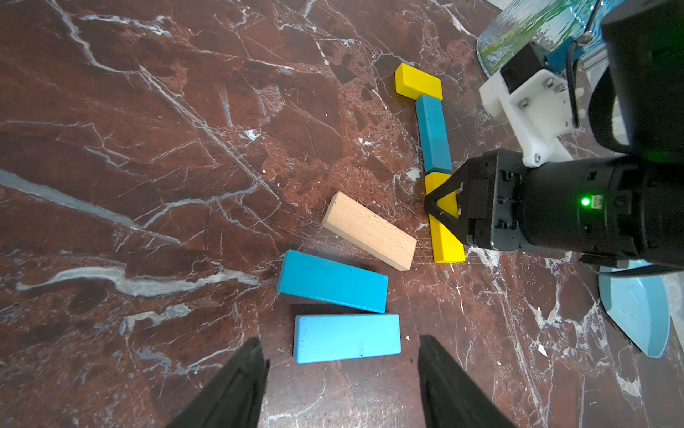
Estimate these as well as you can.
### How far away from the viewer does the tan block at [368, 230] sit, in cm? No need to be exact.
21 cm

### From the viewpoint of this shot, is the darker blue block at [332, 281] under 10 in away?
yes

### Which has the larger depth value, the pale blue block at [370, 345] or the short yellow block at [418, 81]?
the short yellow block

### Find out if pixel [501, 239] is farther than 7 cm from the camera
yes

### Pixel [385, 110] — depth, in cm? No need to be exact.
28 cm

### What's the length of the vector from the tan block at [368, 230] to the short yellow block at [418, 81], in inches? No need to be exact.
8 in

